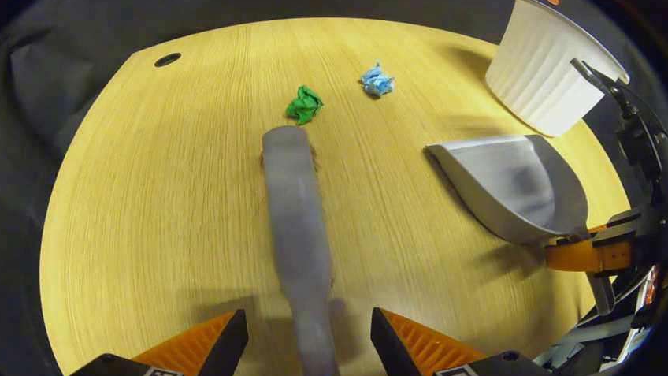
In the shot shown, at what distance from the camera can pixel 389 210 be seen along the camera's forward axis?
0.22 metres

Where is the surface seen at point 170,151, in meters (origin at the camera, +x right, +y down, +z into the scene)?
(-0.176, -0.049, 0.231)

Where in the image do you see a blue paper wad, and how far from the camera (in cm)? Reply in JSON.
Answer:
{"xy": [377, 80], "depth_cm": 29.7}

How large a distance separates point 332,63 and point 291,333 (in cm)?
38.2

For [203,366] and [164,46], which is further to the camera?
[164,46]

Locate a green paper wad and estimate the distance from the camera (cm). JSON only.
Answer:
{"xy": [304, 105], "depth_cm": 25.6}

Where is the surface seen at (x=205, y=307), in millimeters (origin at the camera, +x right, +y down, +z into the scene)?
(-100, 106, 158)

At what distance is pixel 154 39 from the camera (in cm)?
37.0

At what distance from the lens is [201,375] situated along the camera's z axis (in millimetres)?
62

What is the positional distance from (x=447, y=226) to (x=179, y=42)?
60.0 centimetres

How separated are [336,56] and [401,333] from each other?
404 mm

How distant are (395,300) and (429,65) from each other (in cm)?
41.1

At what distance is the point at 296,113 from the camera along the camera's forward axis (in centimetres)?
26.0

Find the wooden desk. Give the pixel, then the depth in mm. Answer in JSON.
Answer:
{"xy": [144, 235], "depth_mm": 181}

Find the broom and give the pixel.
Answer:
[300, 235]

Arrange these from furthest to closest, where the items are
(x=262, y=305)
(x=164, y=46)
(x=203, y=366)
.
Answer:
(x=164, y=46) → (x=262, y=305) → (x=203, y=366)

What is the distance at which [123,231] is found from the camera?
0.586 ft

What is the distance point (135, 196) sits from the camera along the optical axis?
199 mm

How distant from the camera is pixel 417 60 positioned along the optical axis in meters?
0.37

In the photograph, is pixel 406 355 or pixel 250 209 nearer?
pixel 406 355

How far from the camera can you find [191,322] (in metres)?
0.15
